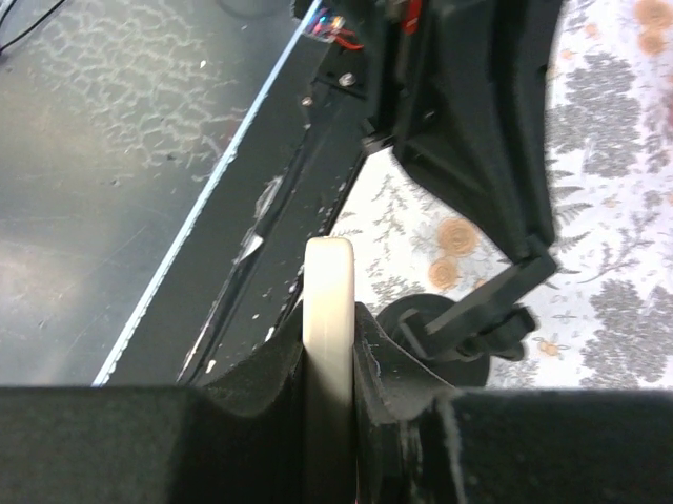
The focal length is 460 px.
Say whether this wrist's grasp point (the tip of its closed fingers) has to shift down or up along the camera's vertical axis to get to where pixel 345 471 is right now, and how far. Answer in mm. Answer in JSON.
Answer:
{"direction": "down", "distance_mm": 29}

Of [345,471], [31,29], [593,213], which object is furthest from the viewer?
[31,29]

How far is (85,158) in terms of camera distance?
18.66 inches

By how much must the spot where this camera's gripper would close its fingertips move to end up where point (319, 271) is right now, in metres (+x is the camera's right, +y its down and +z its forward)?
(-0.003, -0.015, -0.042)

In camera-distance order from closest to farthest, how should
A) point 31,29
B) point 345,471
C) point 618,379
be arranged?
point 345,471, point 618,379, point 31,29

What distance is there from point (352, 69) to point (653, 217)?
0.341 m

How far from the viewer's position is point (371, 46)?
20.0 cm

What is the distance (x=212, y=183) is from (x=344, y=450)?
1.312 ft

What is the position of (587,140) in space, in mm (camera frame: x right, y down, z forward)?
(261, -117, 473)

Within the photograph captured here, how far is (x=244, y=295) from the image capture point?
1.408 ft

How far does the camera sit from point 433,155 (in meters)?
0.221

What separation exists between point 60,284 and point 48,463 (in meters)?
0.473

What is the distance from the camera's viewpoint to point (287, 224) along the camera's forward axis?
44.9 cm

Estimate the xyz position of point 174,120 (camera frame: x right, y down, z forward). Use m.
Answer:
(-0.174, -0.141, 0.485)

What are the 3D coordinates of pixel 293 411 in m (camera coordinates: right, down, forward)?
(-0.007, 0.026, 0.073)

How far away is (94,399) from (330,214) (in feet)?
1.382

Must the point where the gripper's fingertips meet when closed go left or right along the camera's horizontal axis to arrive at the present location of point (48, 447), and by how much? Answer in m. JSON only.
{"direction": "left", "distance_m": 0.019}

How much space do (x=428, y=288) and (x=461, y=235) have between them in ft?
0.206

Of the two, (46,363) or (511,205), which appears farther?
(46,363)

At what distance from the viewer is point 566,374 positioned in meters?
0.405

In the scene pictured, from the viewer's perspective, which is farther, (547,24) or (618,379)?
(618,379)

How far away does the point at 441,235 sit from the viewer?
0.445m

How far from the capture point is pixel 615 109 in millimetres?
483

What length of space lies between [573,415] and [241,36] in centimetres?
56.2

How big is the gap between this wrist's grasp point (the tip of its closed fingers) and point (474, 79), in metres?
0.108

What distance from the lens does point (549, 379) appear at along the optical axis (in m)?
0.404

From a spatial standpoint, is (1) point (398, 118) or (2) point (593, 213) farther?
(2) point (593, 213)
